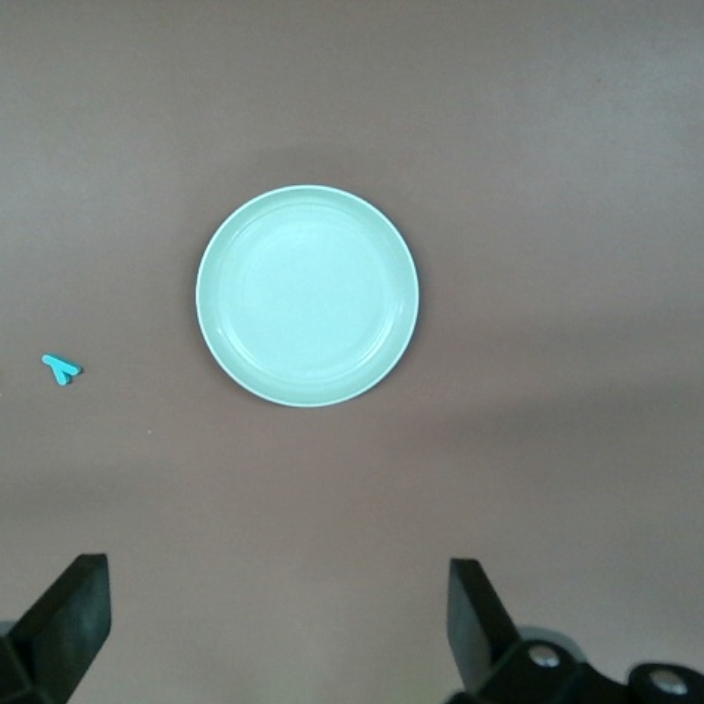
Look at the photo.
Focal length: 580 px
Tell me if the tool tip is pointed at the blue plate at pixel column 307, row 287 with no more than 5 cm of miss. Reply YES or NO. -> NO
How far forward along the tool axis does the blue plate at pixel column 307, row 287 sit relative to the gripper's fingertips in centimeters? -> 38.1
